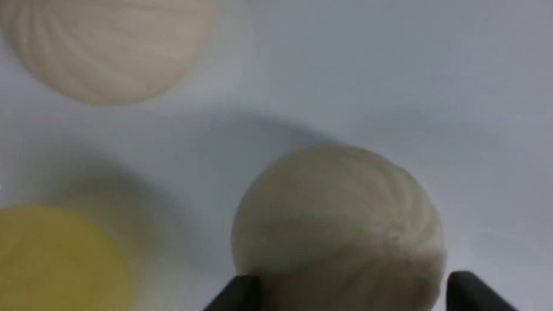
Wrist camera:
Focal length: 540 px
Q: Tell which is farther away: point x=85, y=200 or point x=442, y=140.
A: point x=85, y=200
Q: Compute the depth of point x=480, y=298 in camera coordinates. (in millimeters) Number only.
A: 96
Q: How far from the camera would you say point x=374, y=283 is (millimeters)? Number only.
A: 114
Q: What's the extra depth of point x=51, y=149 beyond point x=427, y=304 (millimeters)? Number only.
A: 73
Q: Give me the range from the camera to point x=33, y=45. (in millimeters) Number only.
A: 143
